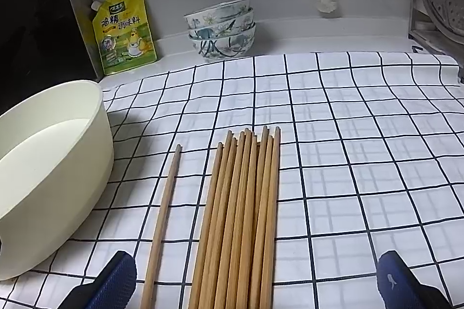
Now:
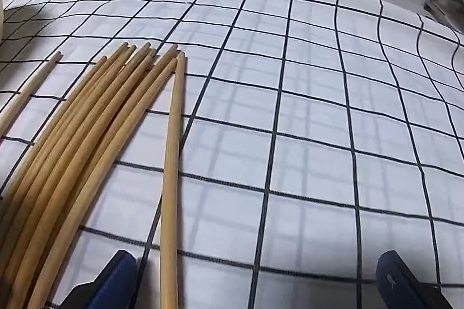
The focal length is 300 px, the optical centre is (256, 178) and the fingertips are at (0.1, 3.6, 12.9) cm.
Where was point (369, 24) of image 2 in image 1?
[376, 74]
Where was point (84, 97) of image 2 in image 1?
[224, 170]
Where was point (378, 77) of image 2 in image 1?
[394, 111]
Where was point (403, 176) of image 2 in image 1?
[427, 167]
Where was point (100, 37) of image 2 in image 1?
[203, 129]
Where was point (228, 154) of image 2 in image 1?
[331, 183]
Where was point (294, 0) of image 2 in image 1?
[321, 72]
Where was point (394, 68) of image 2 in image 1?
[402, 101]
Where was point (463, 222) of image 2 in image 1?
out of view
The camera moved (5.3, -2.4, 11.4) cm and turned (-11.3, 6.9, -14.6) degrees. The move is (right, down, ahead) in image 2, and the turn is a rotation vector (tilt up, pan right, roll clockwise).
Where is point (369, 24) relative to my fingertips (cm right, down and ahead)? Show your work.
In image 1: (376, 74)
Lens distortion: too large to triangulate
Estimated depth ≈ 26.7 cm
Right of the camera ≈ 11.7 cm
Down from the camera ≈ -16.1 cm
Offset = (right, down, depth) − fingertips = (11.7, -16.1, 26.7) − (0.1, 3.6, 12.9) = (11.6, -19.7, 13.8) cm
Between the fingers? no
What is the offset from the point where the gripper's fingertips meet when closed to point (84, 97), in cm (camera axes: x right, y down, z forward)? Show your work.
In image 1: (224, 170)
Lens distortion: too large to triangulate
Estimated depth ≈ 16.1 cm
Right of the camera ≈ -10.8 cm
Down from the camera ≈ -5.1 cm
Offset = (right, down, depth) − fingertips = (-10.8, -5.1, 16.1) − (0.1, 3.6, 12.9) = (-10.9, -8.7, 3.2) cm
Between the fingers? no
